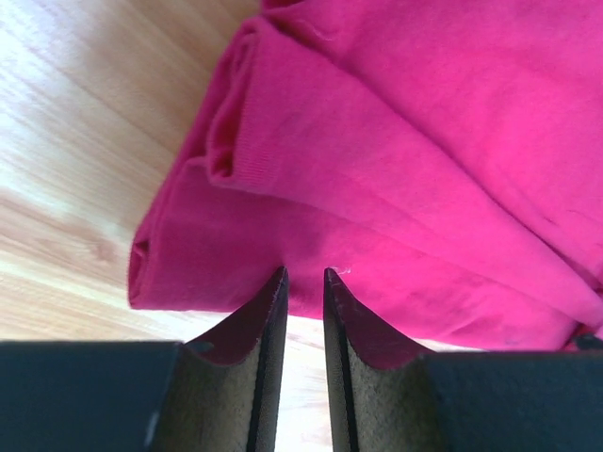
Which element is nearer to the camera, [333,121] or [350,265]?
[333,121]

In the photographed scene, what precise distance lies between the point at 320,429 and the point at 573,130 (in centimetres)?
27.7

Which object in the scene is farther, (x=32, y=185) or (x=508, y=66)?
(x=508, y=66)

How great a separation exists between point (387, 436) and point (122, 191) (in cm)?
10.0

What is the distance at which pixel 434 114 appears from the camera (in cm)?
13.4

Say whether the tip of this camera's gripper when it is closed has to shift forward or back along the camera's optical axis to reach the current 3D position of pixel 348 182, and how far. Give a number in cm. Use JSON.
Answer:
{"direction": "back", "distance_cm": 2.0}

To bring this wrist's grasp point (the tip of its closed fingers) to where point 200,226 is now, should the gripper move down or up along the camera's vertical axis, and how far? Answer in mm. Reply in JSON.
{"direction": "up", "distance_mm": 21}

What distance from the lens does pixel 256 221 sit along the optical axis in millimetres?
131

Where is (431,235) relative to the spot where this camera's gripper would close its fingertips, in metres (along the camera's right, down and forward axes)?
(0.059, -0.017, 0.022)

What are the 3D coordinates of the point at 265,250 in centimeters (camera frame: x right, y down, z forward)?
(-1.6, 0.8, 13.9)

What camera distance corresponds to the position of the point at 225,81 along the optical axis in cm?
9.7

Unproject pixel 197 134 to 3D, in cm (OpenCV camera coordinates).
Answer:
(-3.1, -2.6, 10.2)

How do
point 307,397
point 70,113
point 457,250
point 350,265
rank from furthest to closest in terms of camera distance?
point 307,397 → point 457,250 → point 350,265 → point 70,113

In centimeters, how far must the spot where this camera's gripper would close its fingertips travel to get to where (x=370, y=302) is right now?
5.9

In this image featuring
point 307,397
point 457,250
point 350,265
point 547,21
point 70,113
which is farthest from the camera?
point 307,397

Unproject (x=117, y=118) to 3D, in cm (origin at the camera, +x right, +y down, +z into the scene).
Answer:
(-5.1, -3.0, 9.8)

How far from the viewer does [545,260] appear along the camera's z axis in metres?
0.24

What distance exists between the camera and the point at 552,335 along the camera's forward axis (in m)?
0.34

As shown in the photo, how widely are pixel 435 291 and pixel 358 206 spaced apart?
105 mm

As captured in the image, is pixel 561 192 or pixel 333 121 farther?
pixel 561 192

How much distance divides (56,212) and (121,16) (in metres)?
0.06

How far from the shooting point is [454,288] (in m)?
0.22

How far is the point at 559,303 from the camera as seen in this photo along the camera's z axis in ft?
0.98

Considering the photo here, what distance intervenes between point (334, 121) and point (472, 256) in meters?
0.13

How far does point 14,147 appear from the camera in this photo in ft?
0.30

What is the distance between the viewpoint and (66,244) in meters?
0.12

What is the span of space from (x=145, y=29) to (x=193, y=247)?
0.206 feet
